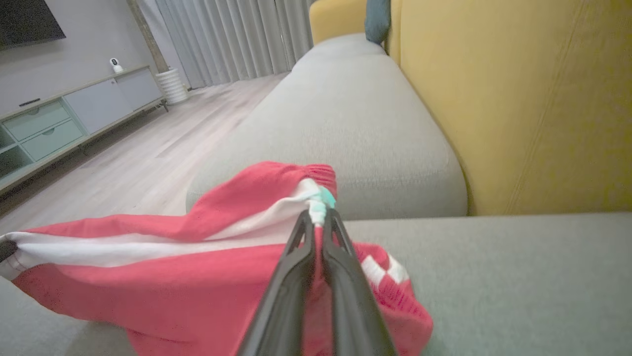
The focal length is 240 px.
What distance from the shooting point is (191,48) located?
330.0 centimetres

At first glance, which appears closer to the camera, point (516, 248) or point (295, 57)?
point (516, 248)

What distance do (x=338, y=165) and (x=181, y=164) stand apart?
134.7 cm

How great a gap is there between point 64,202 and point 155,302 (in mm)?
1837

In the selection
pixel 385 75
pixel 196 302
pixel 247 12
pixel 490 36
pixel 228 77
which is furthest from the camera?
pixel 228 77

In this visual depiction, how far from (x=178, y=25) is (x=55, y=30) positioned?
63.24 inches

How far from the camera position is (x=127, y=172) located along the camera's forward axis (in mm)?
1534

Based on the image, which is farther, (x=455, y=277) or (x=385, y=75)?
(x=385, y=75)

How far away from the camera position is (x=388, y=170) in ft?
1.36

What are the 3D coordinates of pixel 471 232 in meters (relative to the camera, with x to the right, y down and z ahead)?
(0.159, 0.035, 0.246)

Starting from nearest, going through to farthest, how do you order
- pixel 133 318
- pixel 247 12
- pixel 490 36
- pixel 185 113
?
pixel 133 318 < pixel 490 36 < pixel 185 113 < pixel 247 12

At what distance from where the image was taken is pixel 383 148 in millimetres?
447

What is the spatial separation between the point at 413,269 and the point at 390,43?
57.59 inches

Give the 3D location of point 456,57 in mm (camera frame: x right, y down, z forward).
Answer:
(273, -273, 461)

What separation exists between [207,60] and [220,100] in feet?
3.98

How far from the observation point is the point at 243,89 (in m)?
2.87

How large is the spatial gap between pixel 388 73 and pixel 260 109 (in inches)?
19.21

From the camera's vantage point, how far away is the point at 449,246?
23.3 centimetres

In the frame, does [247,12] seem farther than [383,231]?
Yes

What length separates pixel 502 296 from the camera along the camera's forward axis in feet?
0.60

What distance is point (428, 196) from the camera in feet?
1.33

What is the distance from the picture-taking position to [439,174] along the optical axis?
0.41m

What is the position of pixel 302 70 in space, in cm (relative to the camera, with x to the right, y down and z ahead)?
(-6.5, -62.8, 119.3)
